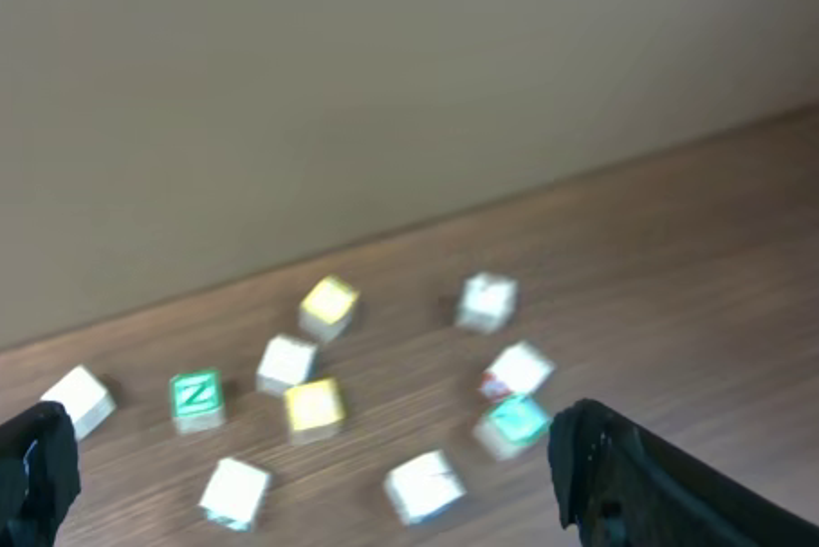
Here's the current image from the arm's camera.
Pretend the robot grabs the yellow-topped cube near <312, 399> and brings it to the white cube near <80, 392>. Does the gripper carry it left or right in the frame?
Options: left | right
left

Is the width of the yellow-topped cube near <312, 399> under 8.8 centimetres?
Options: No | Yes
Yes

